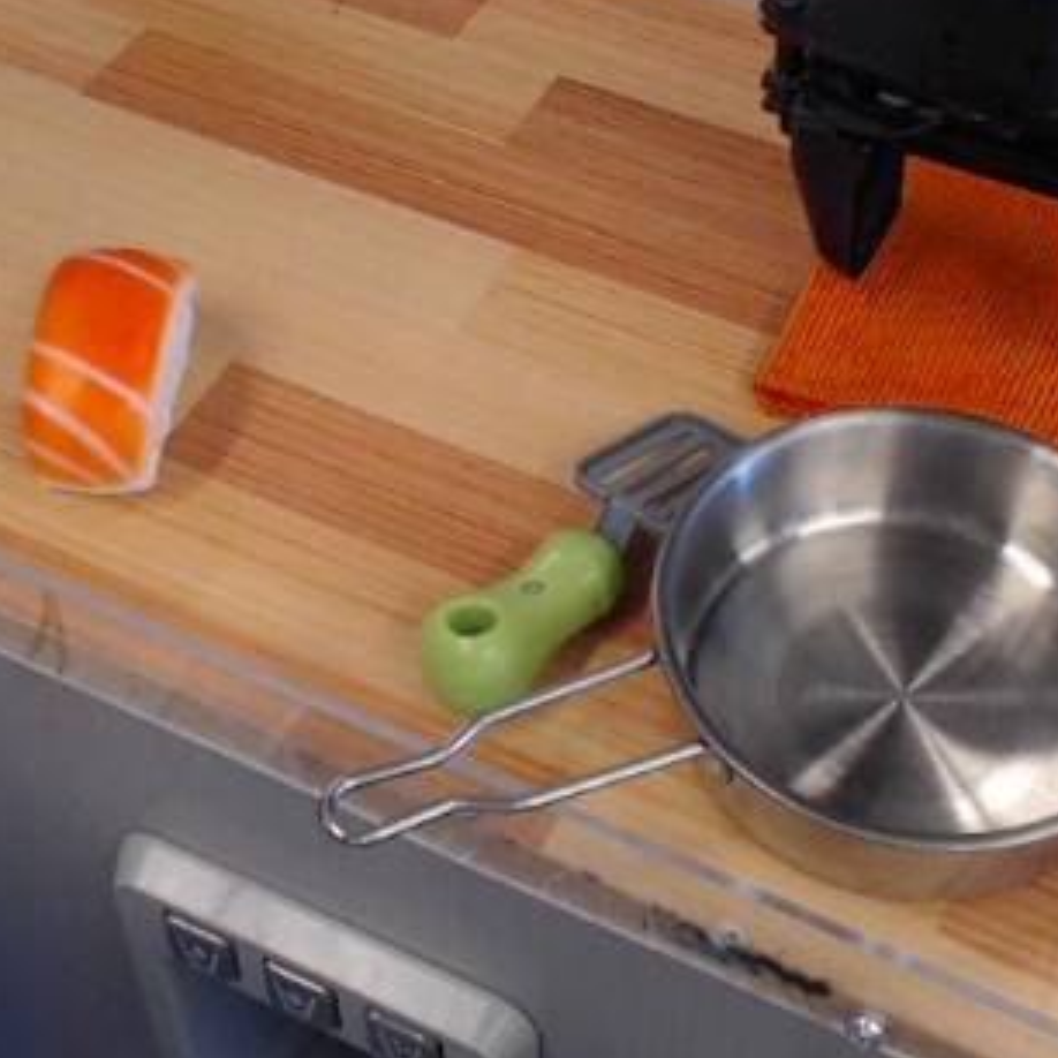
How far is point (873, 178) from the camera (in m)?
0.446
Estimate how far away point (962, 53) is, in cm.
39.6
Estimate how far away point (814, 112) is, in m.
0.428
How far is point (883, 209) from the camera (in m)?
0.463
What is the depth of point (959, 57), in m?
0.398
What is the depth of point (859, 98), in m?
0.432
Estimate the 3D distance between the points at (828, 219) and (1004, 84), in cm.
6.5
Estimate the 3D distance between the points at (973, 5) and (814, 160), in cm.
6.2
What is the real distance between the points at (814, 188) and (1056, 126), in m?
0.062
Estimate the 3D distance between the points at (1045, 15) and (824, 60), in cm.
6.2
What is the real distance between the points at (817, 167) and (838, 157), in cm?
0.7
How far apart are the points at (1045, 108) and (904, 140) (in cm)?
4.3
